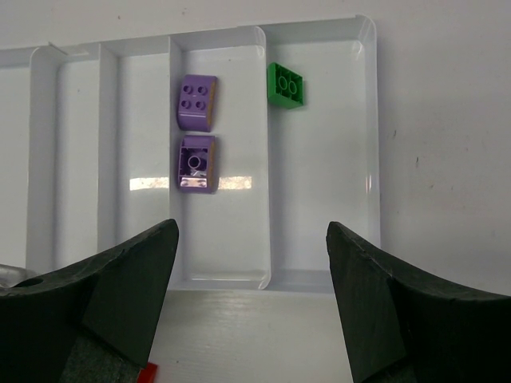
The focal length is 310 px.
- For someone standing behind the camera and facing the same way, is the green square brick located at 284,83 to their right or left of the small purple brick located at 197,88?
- Right
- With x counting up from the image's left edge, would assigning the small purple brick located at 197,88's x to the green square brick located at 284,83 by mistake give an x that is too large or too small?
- Too small
